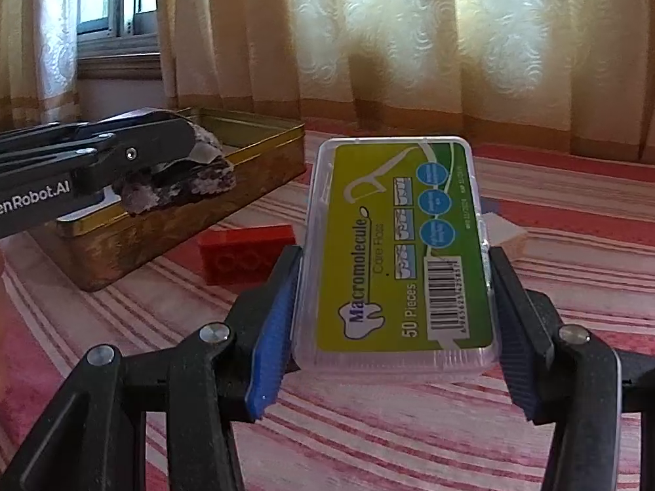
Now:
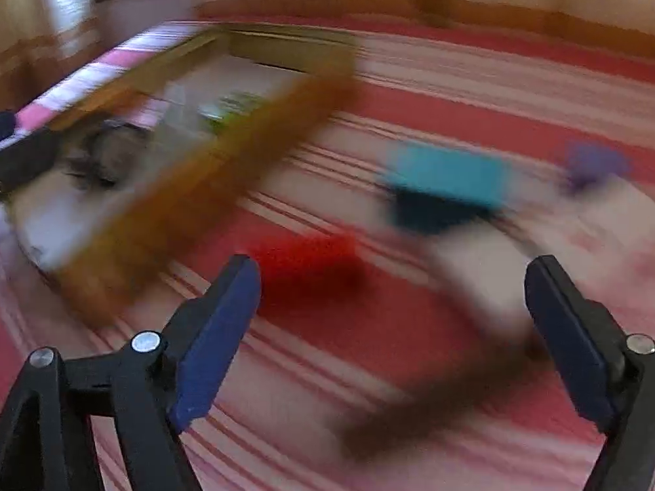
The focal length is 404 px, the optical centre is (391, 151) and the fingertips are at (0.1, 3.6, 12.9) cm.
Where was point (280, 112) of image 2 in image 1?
[245, 169]
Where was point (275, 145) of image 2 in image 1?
[239, 189]
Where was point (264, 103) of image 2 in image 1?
[233, 161]
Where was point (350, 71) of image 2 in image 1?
[302, 147]
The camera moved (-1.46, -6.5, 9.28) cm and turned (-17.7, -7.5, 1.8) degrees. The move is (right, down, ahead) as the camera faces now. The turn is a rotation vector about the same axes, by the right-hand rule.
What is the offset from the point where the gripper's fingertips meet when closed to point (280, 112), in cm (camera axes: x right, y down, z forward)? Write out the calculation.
In image 1: (245, 169)
Lens distortion: small
Corrected for the turn = (245, 169) rotated by (17.7, 7.5, -1.8) degrees = (298, 47)
Disparity in y = 47 - 112 = -65 px
Pixels from centre = 47 - 151 = -104 px
Depth = (focal length * move down - pixels from centre * move ahead) / disparity = (404 * (-6.5) - (-104) * 9.28) / (-65) = (-2626 - (-965.12)) / (-65) = -1660.88 / (-65) = 25.6 cm
Right of the camera ≈ -7.2 cm
Down from the camera ≈ -2.5 cm
From the fingertips = (right, down, depth) - fingertips = (-7.2, -2.5, 25.6) - (0.1, 3.6, 12.9) = (-7.3, -6.1, 12.7) cm
Between the fingers? no
